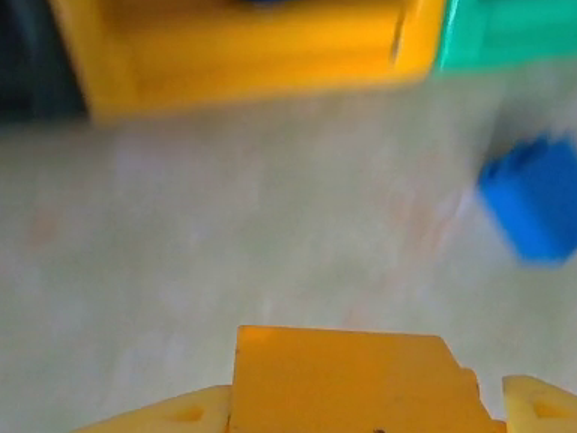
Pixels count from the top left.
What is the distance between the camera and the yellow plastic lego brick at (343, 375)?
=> 91 millimeters
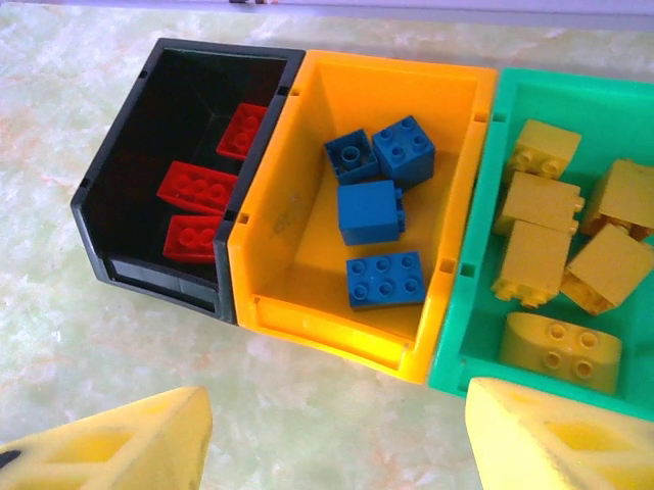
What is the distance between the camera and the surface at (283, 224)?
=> 261 millimeters
